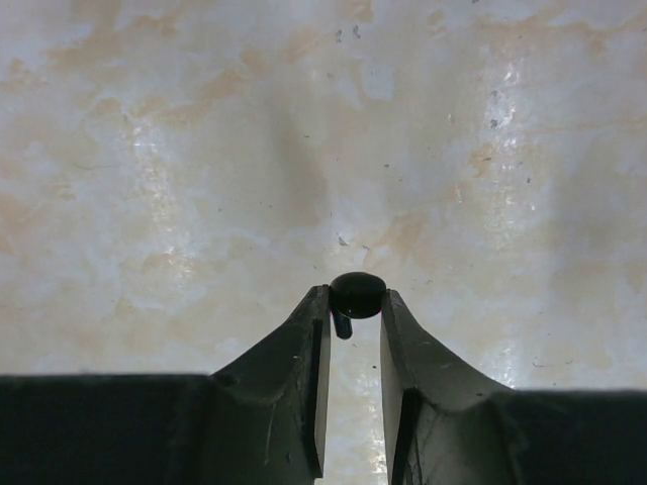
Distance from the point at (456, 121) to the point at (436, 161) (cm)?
approx. 1.8cm
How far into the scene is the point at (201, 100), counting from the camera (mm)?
approx. 182mm
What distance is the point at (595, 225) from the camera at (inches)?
approx. 7.6in
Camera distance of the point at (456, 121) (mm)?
approx. 179mm
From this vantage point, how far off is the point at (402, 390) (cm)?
approx. 8.3cm
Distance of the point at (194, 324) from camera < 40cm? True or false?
true
